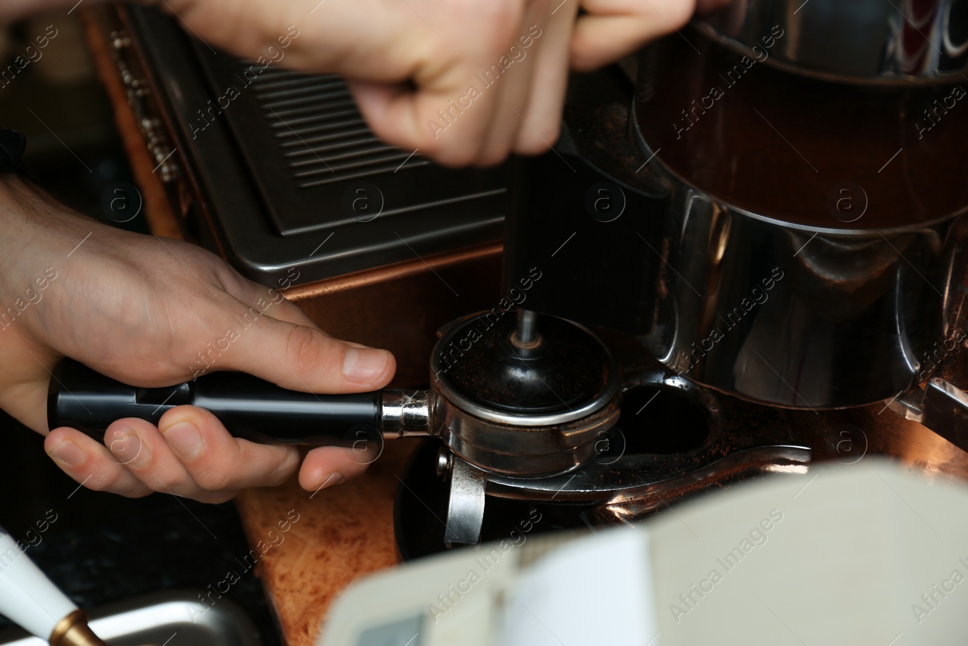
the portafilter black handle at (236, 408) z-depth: 460 mm
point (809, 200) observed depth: 365 mm
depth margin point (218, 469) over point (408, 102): 121 mm
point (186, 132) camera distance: 580 mm
